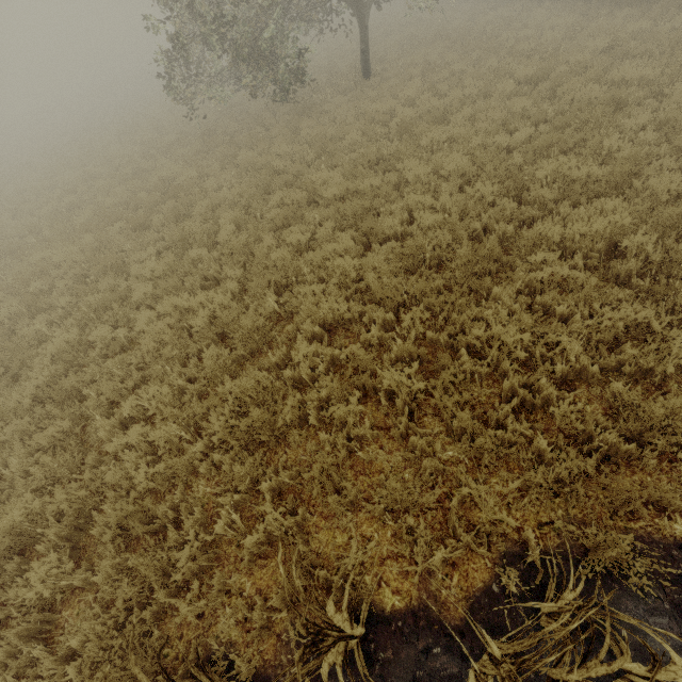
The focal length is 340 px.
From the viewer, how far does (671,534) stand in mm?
2994

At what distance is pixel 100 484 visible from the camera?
15.6 ft

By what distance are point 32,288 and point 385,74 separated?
51.1ft

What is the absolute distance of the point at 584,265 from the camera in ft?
17.0

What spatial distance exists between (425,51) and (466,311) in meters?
16.3

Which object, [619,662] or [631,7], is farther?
[631,7]

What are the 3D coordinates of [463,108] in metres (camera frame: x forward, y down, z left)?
(10.12, -6.91, -3.62)

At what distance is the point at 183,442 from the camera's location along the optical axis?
4.99 meters

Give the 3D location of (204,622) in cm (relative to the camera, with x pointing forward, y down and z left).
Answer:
(343, 284, 138)

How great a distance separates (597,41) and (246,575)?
52.7 ft

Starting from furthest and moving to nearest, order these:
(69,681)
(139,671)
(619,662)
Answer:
(69,681), (139,671), (619,662)

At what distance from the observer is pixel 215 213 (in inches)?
362

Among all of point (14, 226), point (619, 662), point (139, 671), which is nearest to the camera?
point (619, 662)

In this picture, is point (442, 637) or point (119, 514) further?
point (119, 514)

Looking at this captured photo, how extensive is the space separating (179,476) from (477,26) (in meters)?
22.1

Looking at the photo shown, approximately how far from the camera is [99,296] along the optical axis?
24.8 ft

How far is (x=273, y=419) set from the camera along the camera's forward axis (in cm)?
436

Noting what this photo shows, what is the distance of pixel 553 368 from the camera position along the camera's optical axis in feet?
13.9

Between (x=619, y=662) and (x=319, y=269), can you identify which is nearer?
(x=619, y=662)

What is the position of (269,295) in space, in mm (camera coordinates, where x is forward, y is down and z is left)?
(6277, -834, 1324)

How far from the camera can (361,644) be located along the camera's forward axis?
3037 mm

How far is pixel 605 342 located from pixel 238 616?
5166mm

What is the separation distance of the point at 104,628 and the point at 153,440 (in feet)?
7.82
